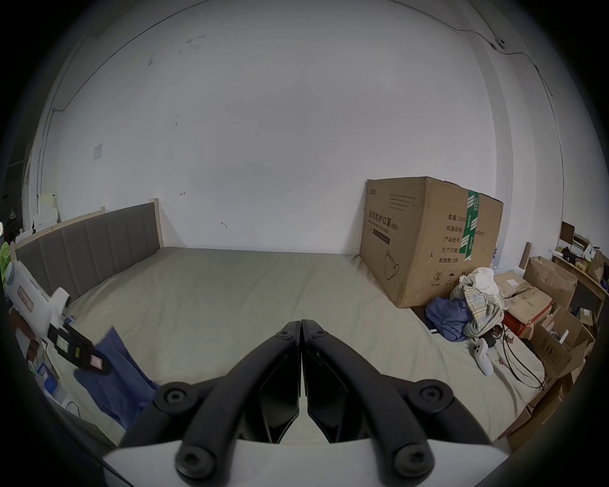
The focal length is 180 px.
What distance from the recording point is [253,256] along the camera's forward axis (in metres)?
1.056

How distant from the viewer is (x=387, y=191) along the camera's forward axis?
0.781 metres

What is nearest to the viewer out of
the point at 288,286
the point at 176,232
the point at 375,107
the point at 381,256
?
the point at 288,286

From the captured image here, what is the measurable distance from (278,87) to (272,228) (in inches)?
37.44

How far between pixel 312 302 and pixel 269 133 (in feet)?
3.239

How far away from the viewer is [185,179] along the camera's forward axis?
1.035 metres

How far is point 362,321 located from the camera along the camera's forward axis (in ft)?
1.812

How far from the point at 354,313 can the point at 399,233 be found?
36.4 cm

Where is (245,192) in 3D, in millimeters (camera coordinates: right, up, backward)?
(-372, 327, -1078)

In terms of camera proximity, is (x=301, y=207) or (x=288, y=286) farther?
(x=301, y=207)

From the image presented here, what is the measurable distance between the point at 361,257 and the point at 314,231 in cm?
35.8

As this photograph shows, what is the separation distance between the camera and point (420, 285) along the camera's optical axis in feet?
1.929

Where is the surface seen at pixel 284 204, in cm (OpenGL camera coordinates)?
(-12.3, 25.0, -110.5)

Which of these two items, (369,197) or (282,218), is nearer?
(369,197)

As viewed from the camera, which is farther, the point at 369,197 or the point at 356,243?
the point at 356,243

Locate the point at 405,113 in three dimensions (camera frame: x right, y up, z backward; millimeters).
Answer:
(695, 903, -898)

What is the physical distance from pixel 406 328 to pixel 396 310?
107 millimetres

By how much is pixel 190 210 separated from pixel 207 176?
10.71 inches

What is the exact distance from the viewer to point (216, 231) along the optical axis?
115.1cm

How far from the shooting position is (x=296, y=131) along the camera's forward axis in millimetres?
966

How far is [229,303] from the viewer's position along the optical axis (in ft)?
2.003

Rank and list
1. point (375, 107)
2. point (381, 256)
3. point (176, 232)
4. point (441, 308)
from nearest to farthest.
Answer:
point (441, 308), point (381, 256), point (375, 107), point (176, 232)

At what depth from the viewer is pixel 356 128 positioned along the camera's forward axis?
3.137ft
